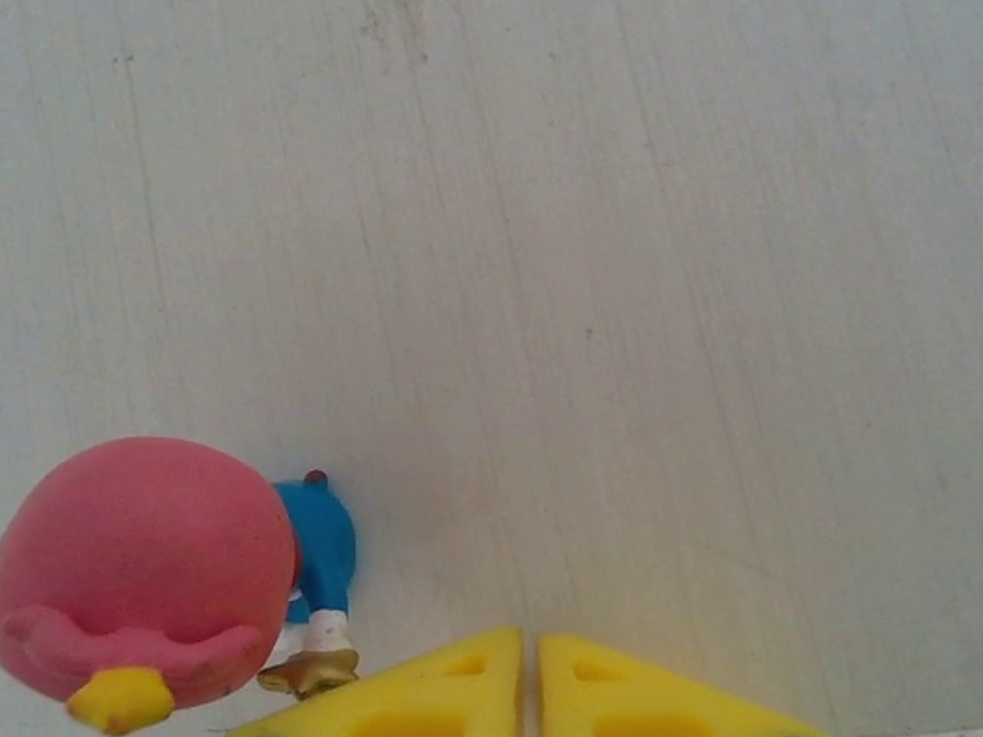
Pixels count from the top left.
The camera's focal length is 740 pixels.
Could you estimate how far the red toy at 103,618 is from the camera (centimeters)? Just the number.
6.7
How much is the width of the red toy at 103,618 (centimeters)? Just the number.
2.9
